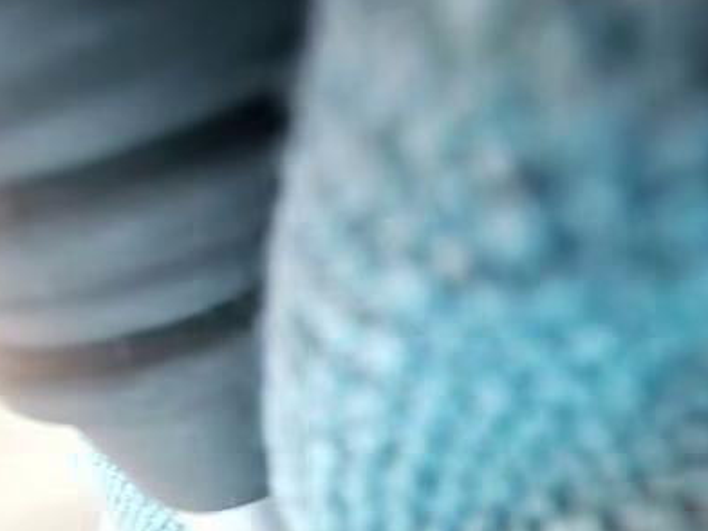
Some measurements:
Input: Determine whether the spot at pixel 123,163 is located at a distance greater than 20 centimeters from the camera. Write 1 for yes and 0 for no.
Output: 0
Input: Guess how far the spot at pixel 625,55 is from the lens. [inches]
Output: 1.5 inches.
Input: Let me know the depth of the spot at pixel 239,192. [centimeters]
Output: 6.4 centimeters.
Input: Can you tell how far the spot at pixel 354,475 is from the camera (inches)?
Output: 2.1 inches.
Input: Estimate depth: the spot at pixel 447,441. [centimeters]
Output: 4.4 centimeters.
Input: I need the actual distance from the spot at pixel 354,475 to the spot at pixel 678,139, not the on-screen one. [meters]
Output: 0.041 meters.
